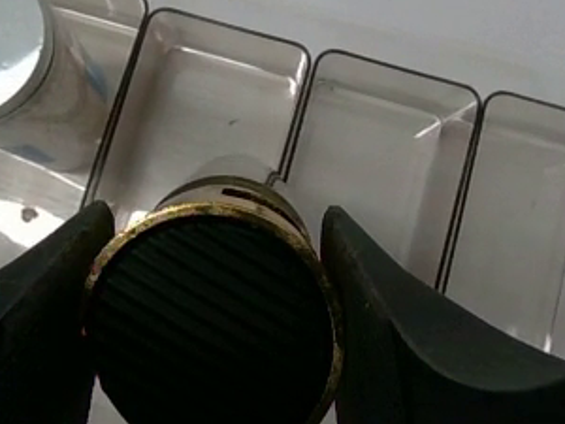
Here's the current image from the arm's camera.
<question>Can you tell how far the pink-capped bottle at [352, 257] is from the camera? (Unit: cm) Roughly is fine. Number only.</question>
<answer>No pink-capped bottle in this image</answer>
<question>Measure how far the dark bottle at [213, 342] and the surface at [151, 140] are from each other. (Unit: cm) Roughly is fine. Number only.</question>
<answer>28</answer>
